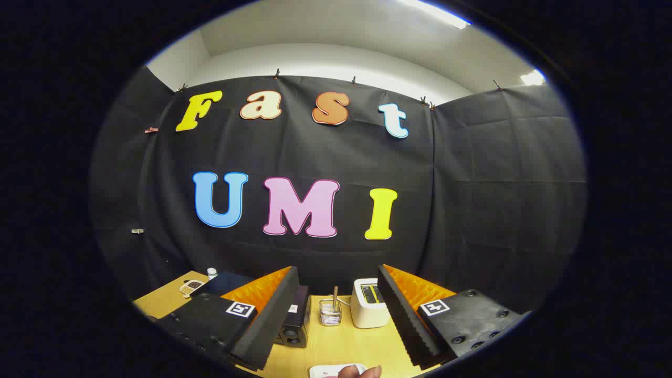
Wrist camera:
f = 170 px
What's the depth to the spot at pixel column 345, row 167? Maybe 34 in.
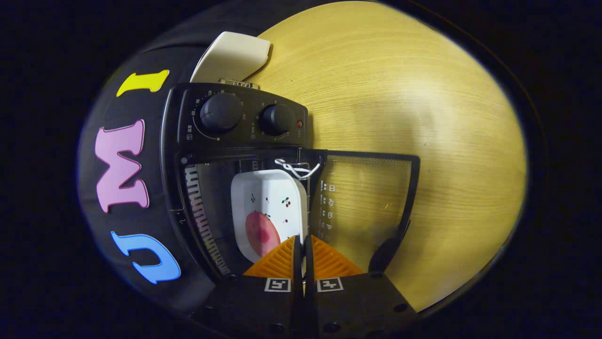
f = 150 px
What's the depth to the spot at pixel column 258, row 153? Maybe 6 in.
